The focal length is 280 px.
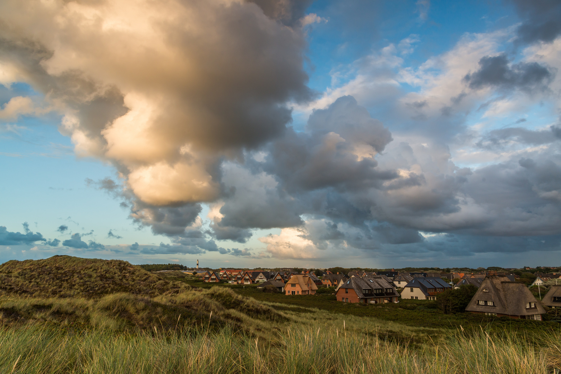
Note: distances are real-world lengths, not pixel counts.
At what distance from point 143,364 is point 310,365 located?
9.93 ft

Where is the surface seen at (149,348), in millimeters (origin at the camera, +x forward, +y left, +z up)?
(6070, 2843, -3504)

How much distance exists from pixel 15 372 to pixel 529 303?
180 ft

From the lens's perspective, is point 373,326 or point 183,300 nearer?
point 183,300

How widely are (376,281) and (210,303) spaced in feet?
180

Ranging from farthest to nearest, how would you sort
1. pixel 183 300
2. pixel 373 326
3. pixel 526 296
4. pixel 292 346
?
1. pixel 526 296
2. pixel 373 326
3. pixel 183 300
4. pixel 292 346

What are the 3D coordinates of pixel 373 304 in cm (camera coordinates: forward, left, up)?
(5869, -1957, -2473)

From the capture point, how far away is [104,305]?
15.7m

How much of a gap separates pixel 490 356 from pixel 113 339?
8.96 meters

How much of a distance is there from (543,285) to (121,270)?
348ft

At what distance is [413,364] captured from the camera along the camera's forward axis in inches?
212

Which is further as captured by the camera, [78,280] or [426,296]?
[426,296]

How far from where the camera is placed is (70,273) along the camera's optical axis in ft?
103

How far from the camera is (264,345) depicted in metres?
8.08

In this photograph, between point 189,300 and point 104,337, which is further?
point 189,300

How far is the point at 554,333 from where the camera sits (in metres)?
8.44

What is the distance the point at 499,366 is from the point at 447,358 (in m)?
0.93

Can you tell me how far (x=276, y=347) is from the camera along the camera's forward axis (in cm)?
721

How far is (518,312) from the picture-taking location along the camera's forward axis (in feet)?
129

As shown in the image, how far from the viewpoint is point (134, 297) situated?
18.4 m

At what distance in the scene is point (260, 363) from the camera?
5328 mm

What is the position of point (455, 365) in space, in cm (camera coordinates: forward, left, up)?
(543, -339, -347)

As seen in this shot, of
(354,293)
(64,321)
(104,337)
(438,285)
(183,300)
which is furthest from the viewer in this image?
(438,285)
